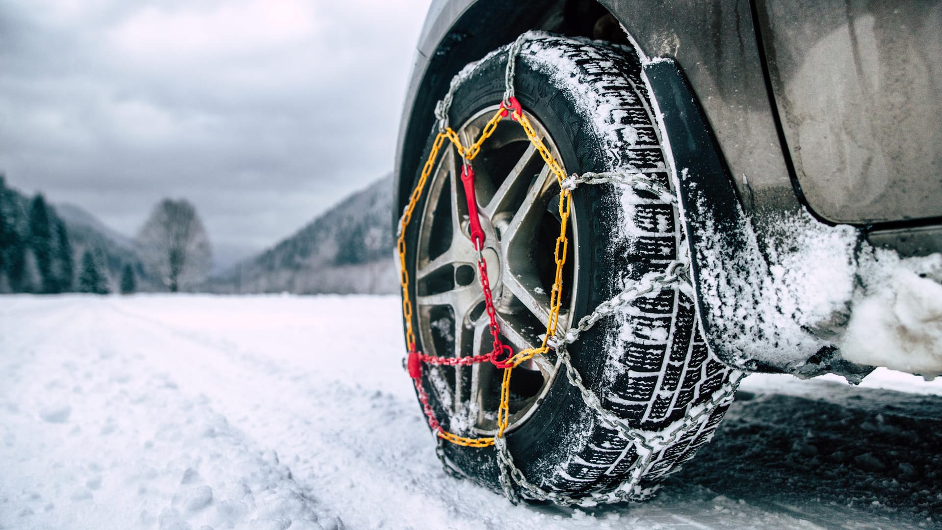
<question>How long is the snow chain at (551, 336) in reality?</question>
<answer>I make the snow chain at (551, 336) about 22.8in.</answer>
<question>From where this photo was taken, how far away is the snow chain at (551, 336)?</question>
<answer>It's roughly 30.2in from the lens.</answer>
